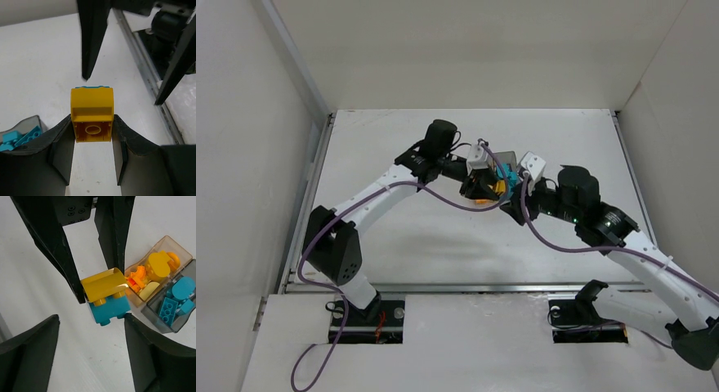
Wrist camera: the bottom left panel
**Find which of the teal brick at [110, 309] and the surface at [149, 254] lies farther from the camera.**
surface at [149, 254]

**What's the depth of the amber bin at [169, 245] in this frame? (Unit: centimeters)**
40.8

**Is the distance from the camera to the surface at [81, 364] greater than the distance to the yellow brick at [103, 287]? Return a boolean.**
true

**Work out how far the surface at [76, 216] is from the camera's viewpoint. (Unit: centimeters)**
16.5

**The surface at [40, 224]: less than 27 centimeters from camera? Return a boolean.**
true

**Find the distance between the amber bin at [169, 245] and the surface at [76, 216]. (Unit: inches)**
12.2

